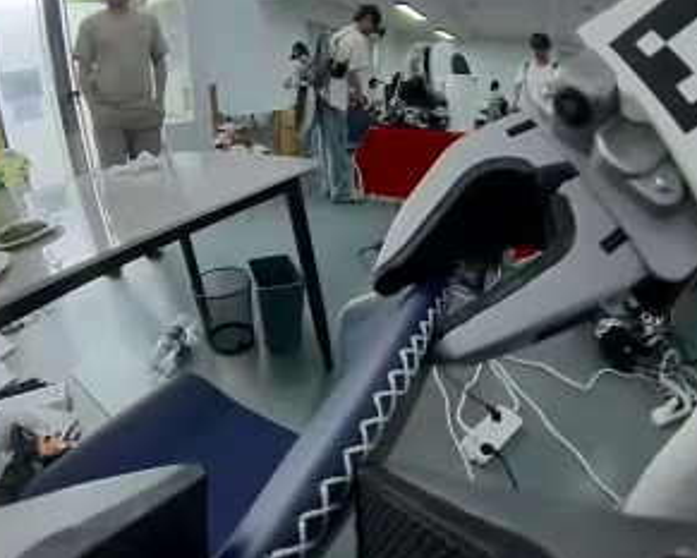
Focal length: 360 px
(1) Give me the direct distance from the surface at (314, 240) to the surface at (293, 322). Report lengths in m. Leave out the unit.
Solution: 1.13
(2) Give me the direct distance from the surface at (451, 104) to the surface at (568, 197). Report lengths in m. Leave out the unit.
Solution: 1.60
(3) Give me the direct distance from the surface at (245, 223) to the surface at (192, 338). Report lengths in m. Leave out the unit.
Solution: 1.48
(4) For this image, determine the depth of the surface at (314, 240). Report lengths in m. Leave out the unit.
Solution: 2.35
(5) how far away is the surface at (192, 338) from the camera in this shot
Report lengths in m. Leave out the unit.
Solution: 1.37
